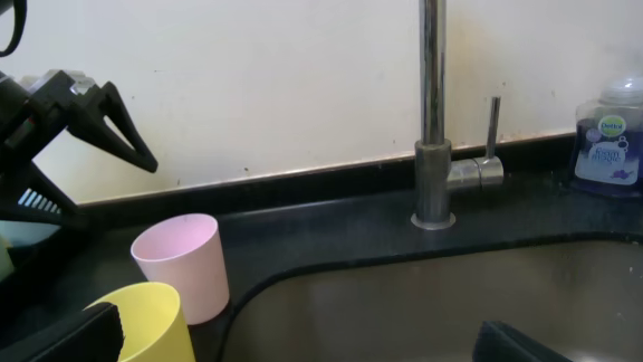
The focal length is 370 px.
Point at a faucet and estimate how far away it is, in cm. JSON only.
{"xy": [431, 122], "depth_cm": 36.9}
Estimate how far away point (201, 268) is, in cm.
31.0
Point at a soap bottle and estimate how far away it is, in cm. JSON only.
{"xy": [615, 140], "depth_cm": 39.8}
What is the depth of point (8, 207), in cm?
29.9
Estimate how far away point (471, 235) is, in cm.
38.8
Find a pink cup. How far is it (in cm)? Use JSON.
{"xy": [180, 267], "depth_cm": 30.0}
